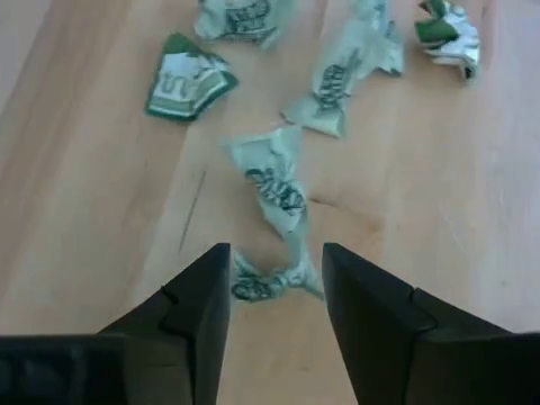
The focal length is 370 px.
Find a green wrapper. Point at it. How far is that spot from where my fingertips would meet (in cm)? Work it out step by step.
Where the fingertips would meet: pixel (285, 263), depth ≈ 10.9 cm
Green wrapper: pixel (196, 79), depth ≈ 14.6 cm
Ahead = object depth - fingertip depth = 14.6 - 10.9 = 3.7 cm
Right of the fingertips ≈ -3.2 cm
Down from the fingertips ≈ -6.7 cm
Straight-line distance = √(ahead² + right² + down²) = √(3.7² + (-3.2)² + (-6.7)²) = 8.3 cm
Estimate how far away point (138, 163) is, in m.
0.147
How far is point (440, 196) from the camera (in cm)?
15.8
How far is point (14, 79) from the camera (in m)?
0.151
